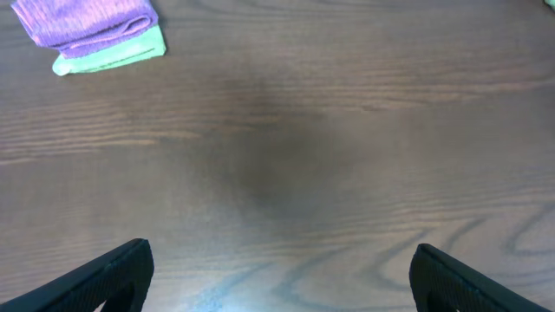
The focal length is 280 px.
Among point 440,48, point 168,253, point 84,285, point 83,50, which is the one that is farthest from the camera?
point 440,48

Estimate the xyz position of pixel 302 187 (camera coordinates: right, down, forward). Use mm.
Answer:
(31, 42, 380)

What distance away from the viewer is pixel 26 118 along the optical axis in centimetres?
38.7

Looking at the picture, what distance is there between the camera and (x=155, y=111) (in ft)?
1.324

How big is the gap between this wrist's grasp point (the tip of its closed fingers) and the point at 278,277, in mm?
270

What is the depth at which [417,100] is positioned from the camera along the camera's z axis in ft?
1.438

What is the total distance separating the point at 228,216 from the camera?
0.361 meters

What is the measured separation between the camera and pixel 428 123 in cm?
42.6

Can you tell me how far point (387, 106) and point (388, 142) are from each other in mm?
61

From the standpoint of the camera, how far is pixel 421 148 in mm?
411

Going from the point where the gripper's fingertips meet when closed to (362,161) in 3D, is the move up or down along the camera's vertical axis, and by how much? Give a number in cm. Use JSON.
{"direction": "up", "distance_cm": 2.6}

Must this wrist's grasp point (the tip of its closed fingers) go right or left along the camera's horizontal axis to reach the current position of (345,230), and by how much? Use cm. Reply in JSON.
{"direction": "right", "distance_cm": 8.6}

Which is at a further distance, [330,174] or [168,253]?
[330,174]

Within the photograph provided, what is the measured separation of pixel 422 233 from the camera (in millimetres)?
369

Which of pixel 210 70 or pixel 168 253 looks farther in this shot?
pixel 210 70

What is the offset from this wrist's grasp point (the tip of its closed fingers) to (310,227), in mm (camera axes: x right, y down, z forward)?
(40, 58, 268)

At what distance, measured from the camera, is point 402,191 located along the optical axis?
0.387 metres

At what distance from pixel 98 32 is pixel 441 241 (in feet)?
1.790

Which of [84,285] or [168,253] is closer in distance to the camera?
[84,285]

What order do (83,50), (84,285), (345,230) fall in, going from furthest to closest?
(83,50) → (345,230) → (84,285)

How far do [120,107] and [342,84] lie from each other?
333 millimetres

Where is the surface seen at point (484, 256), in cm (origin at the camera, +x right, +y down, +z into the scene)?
(26.8, 13.1, 36.5)

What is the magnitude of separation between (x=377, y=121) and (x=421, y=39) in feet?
0.620

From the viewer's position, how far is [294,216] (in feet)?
1.202

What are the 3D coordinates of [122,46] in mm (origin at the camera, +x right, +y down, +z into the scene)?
(-229, -161, 407)

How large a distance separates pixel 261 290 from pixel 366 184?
194 millimetres

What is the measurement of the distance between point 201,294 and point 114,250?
0.287 m
